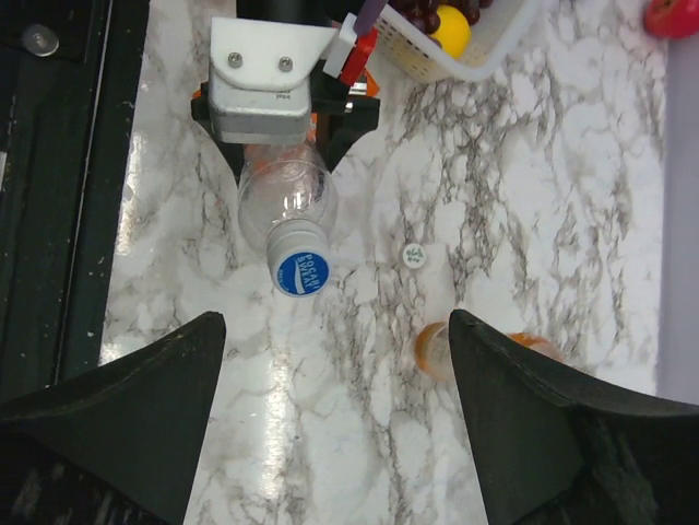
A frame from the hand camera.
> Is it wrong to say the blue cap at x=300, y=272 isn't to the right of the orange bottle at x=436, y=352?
no
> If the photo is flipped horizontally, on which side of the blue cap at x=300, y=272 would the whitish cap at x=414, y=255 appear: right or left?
left
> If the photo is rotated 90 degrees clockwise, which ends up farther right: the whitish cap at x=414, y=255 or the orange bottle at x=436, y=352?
the whitish cap
